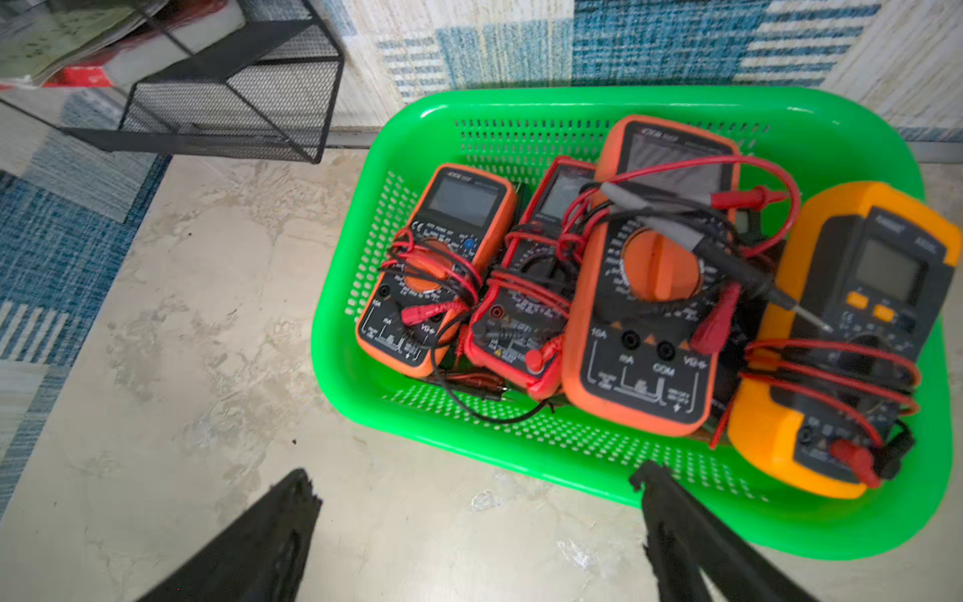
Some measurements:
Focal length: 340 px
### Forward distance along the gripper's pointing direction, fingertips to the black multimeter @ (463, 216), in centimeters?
Roughly 22.2 centimeters.

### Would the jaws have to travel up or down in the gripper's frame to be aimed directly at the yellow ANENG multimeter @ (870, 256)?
In the end effector's frame, pointing straight at the yellow ANENG multimeter @ (870, 256) requires the gripper to move up.

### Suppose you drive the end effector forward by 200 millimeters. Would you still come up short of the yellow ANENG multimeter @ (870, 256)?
No

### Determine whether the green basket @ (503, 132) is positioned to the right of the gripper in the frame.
Yes

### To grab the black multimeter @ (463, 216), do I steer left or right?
Looks like left.

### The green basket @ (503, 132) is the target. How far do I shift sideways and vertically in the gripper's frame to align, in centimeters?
The sideways and vertical offset from the gripper's axis to the green basket @ (503, 132) is 2.2 centimeters to the right and 7.6 centimeters up.

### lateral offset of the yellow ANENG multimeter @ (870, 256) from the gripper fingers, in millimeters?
For the yellow ANENG multimeter @ (870, 256): 190 millimeters to the right.

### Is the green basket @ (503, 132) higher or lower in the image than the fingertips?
The green basket @ (503, 132) is higher in the image.

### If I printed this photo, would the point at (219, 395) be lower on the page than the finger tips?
No.

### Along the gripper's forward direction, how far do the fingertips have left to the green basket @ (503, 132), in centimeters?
27.3 centimeters.

